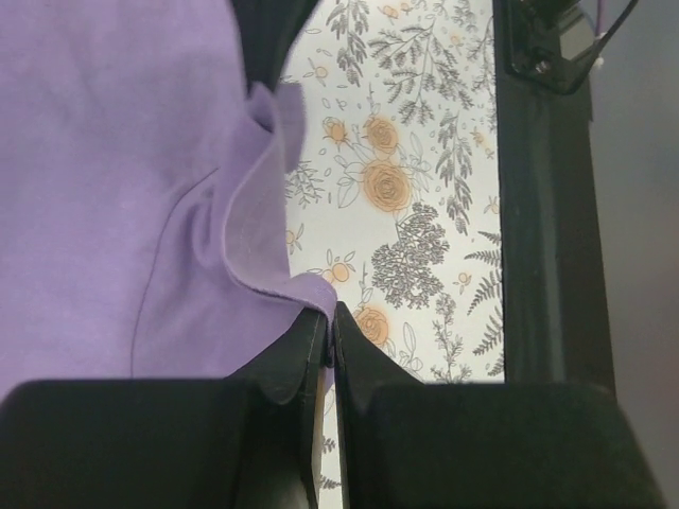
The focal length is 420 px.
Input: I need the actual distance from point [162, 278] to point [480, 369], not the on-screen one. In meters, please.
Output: Approx. 0.228 m
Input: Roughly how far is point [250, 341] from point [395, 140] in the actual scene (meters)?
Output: Approx. 0.187 m
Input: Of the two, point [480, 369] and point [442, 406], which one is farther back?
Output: Point [480, 369]
